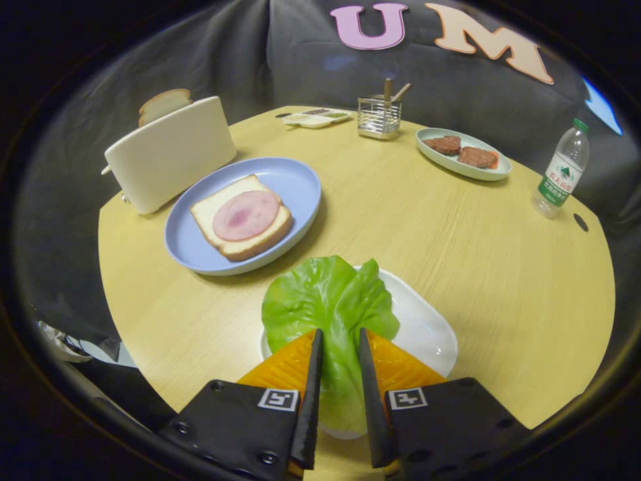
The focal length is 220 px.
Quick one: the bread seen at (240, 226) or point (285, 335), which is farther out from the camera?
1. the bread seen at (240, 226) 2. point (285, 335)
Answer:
1
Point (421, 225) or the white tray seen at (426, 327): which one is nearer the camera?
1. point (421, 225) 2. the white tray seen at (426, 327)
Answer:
2
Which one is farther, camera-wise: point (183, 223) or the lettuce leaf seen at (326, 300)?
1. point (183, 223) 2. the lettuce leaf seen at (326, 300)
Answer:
1
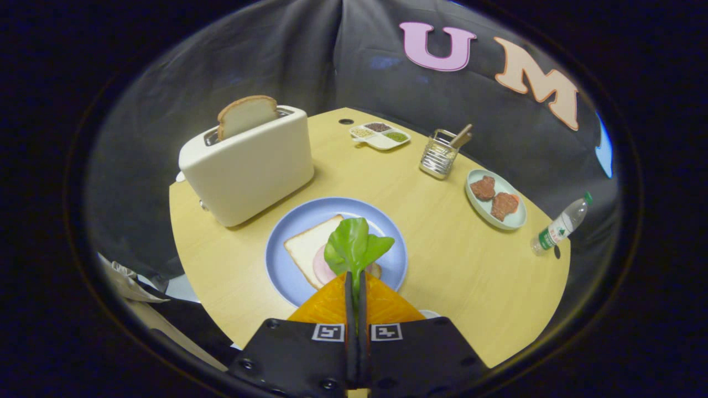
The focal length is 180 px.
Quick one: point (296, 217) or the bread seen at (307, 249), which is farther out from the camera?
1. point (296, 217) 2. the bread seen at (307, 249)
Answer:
1
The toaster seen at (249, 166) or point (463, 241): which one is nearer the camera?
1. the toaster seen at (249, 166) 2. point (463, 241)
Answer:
1
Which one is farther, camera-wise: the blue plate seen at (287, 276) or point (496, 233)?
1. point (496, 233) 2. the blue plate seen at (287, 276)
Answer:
1
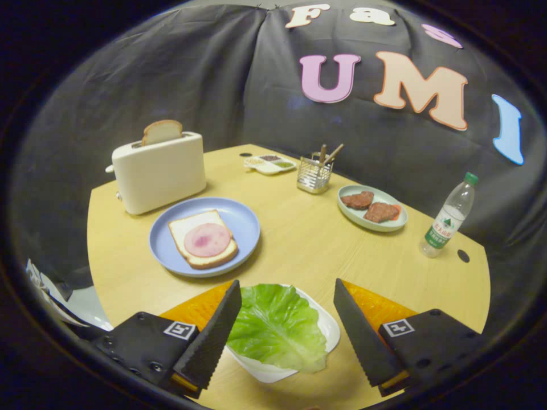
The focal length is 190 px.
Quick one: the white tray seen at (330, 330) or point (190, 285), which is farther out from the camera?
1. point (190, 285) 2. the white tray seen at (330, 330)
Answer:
1
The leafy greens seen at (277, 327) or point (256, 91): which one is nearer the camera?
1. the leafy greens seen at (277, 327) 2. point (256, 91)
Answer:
1
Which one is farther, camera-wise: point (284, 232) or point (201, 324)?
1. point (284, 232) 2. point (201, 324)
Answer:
1
